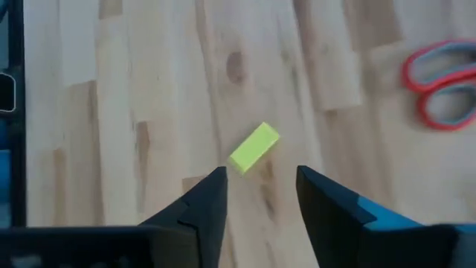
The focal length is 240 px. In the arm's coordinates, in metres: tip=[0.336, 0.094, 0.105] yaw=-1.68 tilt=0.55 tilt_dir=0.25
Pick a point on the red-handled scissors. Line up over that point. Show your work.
Red-handled scissors: pixel (442, 83)
Going straight down, the gripper lands at: (281, 174)
Error right in the picture ≈ 0.135 m
Error up in the picture ≈ 0.076 m
Picture right, in the arm's axes = (cos(yaw), sin(yaw)) = (cos(-1.68), sin(-1.68)) = (-0.109, -0.994)
Picture up, in the arm's axes = (-sin(yaw), cos(yaw)) = (0.994, -0.109)
Move = error right × picture right + error up × picture up = 0.135 × (-0.109, -0.994) + 0.076 × (0.994, -0.109) = (0.061, -0.142) m
New position = tip + move = (0.336, 0.094) + (0.061, -0.142) = (0.397, -0.048) m
Length of the move = √(0.061² + (-0.142)²) = 0.155 m
Lined up already (within 0.02 m)? 0.155 ≥ 0.02, so no
